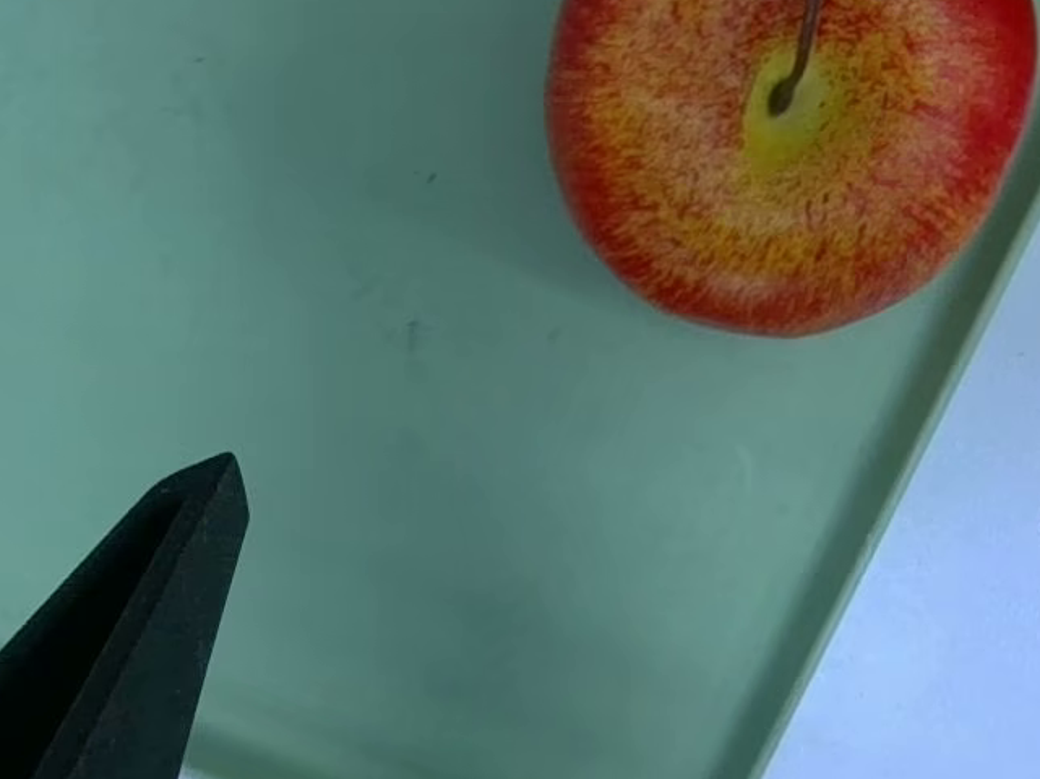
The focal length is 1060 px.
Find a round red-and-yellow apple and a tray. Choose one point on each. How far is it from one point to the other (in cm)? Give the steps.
Round red-and-yellow apple: pixel (777, 187), depth ≈ 15.3 cm
Tray: pixel (193, 231), depth ≈ 22.2 cm
Offset across the image ≈ 11.0 cm
Depth offset = 22.2 - 15.3 = 6.9 cm
Distance = √(offset across the image² + depth offset²) = √(11.0² + 6.9²) = 13.0 cm
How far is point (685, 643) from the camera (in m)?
0.24
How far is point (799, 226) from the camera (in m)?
0.15
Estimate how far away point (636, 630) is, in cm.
24.0
